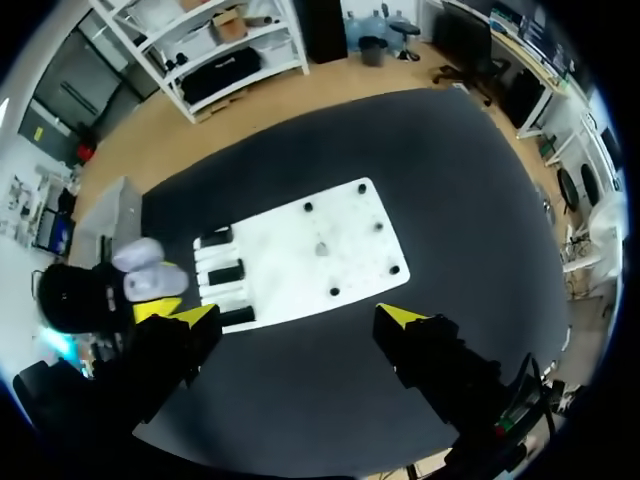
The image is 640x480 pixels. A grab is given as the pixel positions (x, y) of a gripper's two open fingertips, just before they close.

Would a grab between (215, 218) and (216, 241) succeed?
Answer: No

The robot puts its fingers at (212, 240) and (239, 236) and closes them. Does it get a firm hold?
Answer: No

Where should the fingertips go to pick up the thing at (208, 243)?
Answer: [[219, 228], [221, 252]]

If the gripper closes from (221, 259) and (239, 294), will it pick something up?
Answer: Yes

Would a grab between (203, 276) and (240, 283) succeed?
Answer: No

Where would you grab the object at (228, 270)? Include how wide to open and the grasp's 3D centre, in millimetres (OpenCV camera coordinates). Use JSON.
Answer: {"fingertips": [[229, 261], [236, 289]], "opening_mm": 43, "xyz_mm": [-104, 60, 285]}

